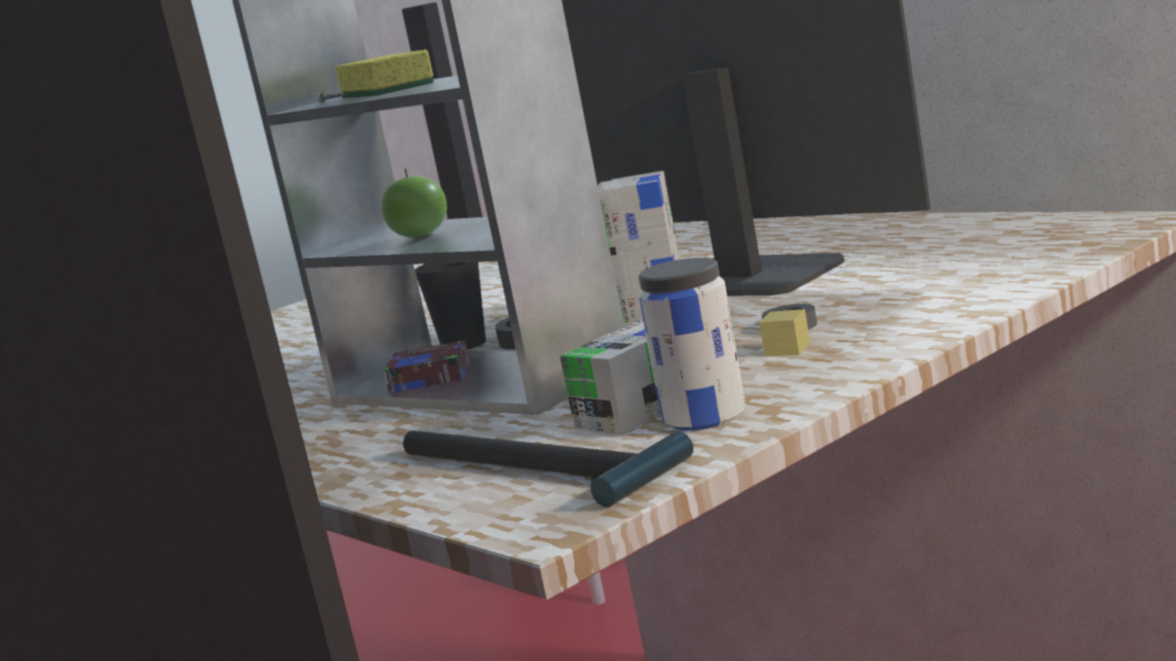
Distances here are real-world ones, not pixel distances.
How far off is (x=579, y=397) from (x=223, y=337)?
20.17 inches

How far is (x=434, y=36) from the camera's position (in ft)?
13.38

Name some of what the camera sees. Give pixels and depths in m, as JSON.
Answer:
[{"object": "sponge", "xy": [384, 74], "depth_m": 1.551}, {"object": "cup", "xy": [454, 301], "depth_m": 1.791}]

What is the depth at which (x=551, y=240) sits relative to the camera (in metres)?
1.50

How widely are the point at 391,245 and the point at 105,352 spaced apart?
0.53 metres

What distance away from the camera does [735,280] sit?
6.092 feet

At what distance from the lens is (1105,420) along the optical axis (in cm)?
196.8

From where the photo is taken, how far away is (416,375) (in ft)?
5.34

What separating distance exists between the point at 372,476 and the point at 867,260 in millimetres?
782

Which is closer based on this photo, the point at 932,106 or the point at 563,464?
the point at 563,464

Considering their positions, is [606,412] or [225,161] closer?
[225,161]

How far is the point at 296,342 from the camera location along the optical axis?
205.5 cm

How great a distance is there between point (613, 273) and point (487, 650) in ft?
5.74

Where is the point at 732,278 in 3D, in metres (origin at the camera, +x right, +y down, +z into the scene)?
(0.190, -0.068, 1.870)

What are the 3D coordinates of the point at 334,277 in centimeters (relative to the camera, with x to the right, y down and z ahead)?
(-29.7, -6.2, 167.4)

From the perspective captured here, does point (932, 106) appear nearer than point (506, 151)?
No

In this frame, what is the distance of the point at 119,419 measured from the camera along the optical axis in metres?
1.13

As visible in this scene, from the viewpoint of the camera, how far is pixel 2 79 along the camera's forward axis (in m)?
1.09
